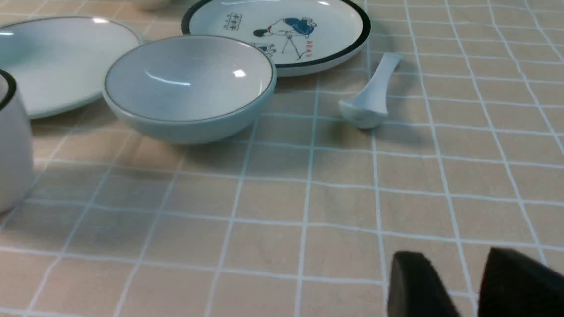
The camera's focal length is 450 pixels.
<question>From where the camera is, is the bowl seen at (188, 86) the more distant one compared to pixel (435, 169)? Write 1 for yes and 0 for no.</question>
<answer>1</answer>
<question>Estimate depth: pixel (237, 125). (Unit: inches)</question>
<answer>It's roughly 12.6in from the lens.</answer>
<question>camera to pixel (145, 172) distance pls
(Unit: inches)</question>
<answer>It's about 12.9in away.</answer>
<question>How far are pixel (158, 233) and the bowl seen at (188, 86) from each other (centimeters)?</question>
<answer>approx 15.5cm</answer>
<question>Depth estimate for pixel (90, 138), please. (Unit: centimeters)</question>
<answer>35.5cm.</answer>
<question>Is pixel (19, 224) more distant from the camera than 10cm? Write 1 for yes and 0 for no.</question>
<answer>1</answer>
